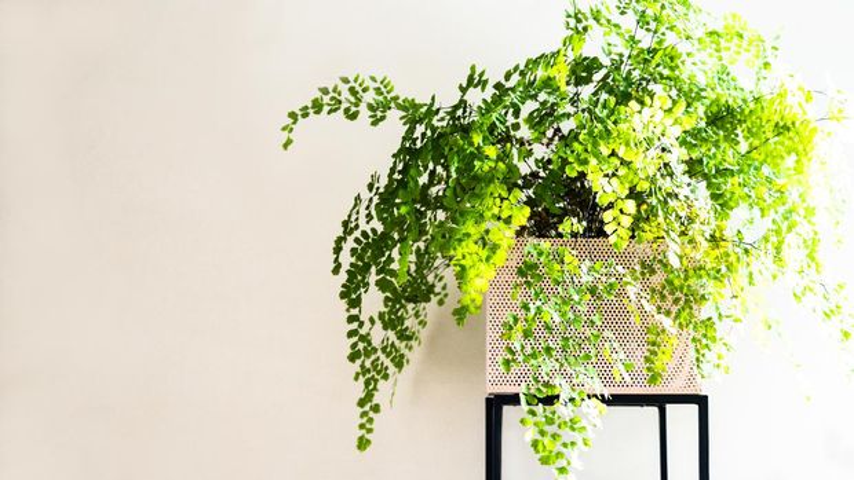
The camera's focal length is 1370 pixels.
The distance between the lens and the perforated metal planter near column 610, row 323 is 5.4 feet.
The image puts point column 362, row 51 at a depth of 6.7 feet.
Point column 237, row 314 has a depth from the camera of 6.6 feet.
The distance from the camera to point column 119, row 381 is 6.7 feet.
